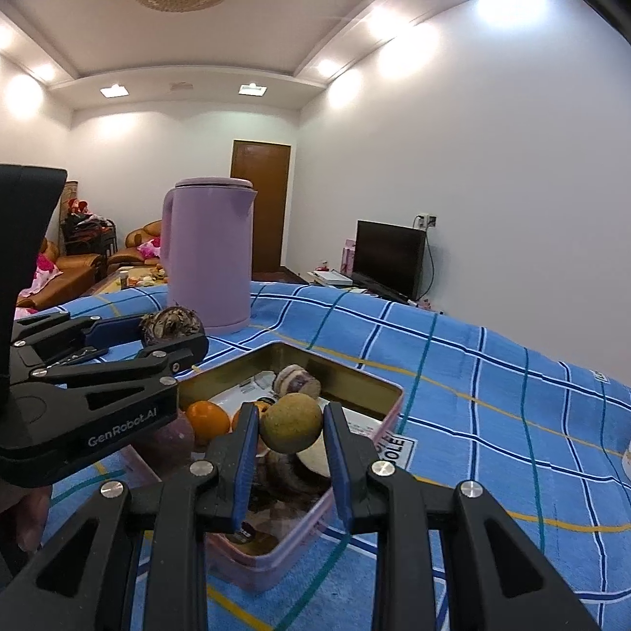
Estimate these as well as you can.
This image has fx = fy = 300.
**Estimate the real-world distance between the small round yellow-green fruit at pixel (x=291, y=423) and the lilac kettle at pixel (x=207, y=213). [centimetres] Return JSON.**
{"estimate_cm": 34.8}

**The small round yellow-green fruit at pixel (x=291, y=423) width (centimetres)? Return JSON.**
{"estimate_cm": 2.7}

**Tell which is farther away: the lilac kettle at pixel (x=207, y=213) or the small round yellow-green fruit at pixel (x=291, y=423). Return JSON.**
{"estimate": "lilac kettle"}

